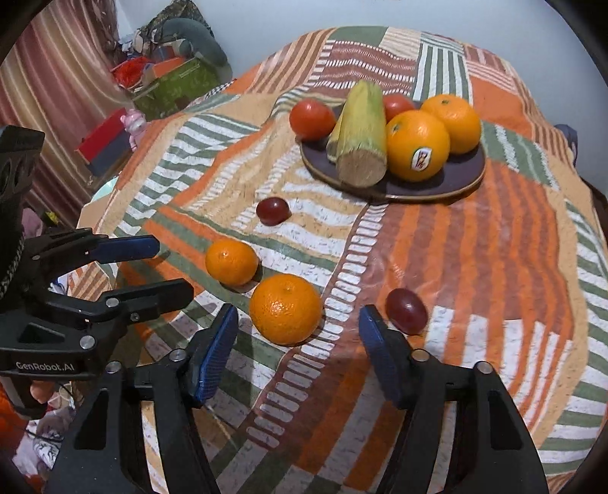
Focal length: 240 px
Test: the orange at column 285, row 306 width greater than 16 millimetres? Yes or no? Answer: yes
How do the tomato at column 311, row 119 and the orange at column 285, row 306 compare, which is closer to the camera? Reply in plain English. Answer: Of the orange at column 285, row 306 and the tomato at column 311, row 119, the one nearer the lens is the orange.
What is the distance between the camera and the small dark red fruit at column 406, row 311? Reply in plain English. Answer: The small dark red fruit at column 406, row 311 sits 108 millimetres from the camera.
